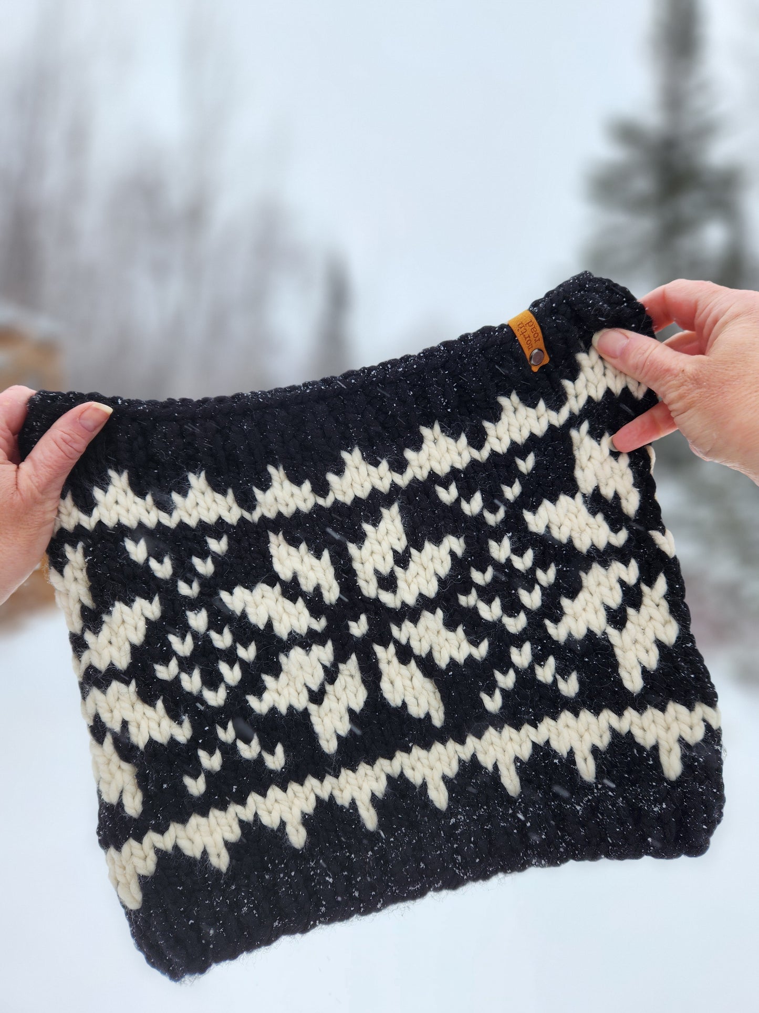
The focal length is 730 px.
length estimate for the leather brand tag: 3 cm
